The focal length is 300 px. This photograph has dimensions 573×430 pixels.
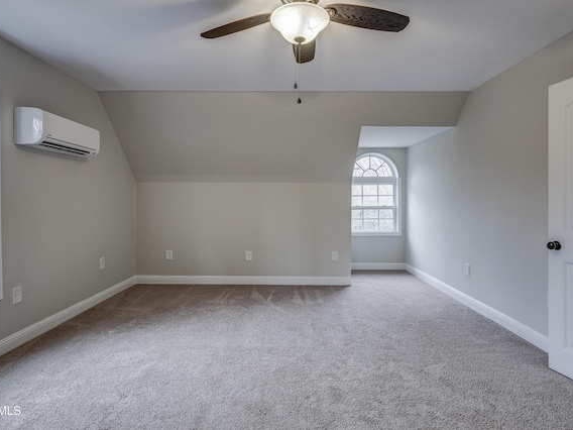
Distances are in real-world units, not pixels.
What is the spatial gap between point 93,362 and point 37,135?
1.75 m

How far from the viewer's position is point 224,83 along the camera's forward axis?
3.10 m

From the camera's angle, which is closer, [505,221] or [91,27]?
[91,27]

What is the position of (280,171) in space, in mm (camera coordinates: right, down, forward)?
(-72, -591, 4107)

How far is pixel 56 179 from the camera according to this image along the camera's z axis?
9.21 ft

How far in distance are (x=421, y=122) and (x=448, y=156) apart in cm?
60

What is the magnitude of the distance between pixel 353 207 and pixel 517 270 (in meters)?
2.87

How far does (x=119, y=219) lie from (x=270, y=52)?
276 cm

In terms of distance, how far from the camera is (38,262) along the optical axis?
262 centimetres

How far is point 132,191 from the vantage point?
13.7ft

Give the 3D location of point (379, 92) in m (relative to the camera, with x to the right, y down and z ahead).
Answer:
(1.02, -1.34, 3.30)

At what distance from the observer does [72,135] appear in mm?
2709

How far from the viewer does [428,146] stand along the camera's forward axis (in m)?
4.32

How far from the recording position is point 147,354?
230 cm

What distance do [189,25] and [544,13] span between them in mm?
2297

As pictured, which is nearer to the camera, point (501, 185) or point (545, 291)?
point (545, 291)

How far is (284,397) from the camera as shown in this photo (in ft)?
5.86

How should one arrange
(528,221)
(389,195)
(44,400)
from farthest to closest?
1. (389,195)
2. (528,221)
3. (44,400)

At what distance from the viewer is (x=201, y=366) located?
213 centimetres

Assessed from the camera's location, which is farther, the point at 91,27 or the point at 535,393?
the point at 91,27

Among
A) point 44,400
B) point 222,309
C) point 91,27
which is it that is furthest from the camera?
point 222,309

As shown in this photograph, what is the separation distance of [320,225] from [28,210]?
308 cm

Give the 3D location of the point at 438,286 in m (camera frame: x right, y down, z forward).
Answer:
(2.01, 0.94, 4.00)
